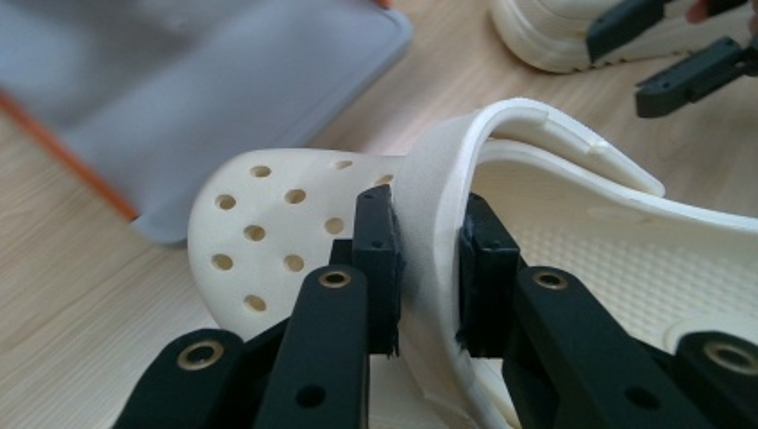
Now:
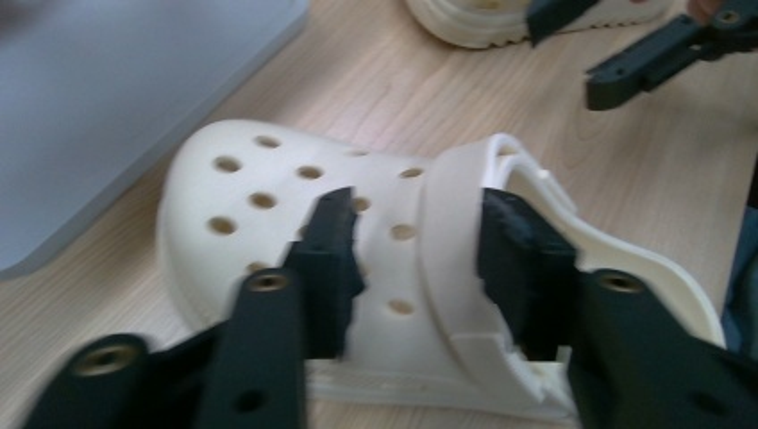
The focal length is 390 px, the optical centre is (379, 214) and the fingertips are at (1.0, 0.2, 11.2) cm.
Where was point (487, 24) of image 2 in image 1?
[571, 51]
